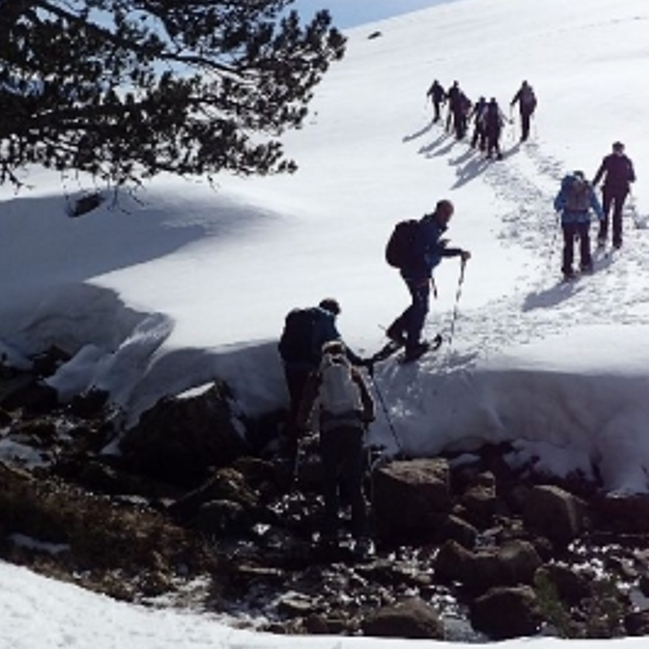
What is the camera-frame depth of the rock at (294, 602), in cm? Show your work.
Opposite edges: (274, 605), (319, 605)
Actual size parallel to the image plane ≈ 38.3 cm
Apparent size = 319 − 274 = 45 px
Focal length ≈ 1090 px
Distance from the camera = focal length × actual size / apparent size = 1090 × 38.3 / 45 = 927.7 cm
